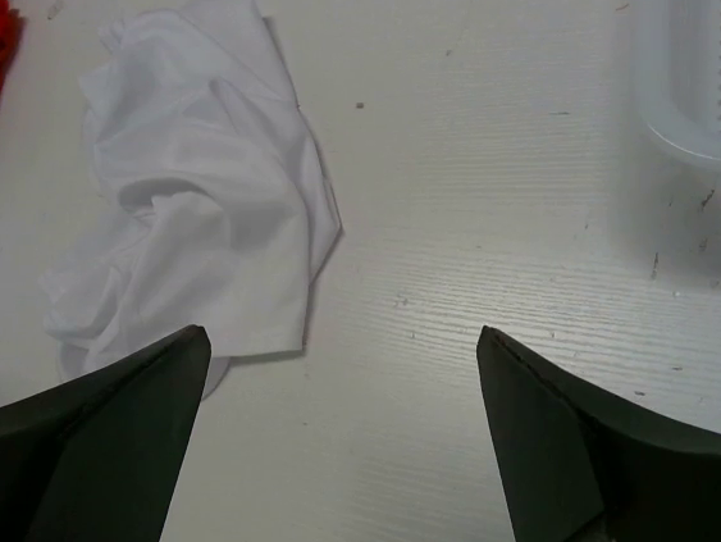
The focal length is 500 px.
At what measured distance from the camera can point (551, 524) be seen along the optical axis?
0.09 metres

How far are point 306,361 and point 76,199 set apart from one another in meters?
0.31

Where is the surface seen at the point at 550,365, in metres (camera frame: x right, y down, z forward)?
(0.042, 0.021, 0.110)

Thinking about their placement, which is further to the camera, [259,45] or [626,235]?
[259,45]

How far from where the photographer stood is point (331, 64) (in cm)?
40.0

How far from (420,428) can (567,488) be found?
214mm

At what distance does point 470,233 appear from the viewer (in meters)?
0.31

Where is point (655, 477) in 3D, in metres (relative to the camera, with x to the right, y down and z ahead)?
(0.036, 0.025, 0.060)

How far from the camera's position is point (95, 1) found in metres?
0.57

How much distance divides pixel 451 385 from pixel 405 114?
191 millimetres

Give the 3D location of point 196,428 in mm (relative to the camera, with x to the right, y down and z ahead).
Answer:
(-117, 112, 354)

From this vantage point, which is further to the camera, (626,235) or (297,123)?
(297,123)

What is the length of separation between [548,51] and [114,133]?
34.0 centimetres

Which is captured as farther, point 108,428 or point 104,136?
point 104,136

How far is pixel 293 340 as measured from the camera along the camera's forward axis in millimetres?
337

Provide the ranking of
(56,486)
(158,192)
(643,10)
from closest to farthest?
1. (56,486)
2. (643,10)
3. (158,192)

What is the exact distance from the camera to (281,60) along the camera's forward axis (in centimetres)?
42.1

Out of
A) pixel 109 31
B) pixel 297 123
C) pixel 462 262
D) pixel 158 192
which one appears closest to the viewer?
pixel 462 262

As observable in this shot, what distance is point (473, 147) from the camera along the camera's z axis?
0.33 metres

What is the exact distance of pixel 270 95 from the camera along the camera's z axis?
40.8cm

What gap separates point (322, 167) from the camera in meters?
0.38

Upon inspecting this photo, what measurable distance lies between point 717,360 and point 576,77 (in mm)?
185

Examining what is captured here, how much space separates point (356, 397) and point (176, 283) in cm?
15.6
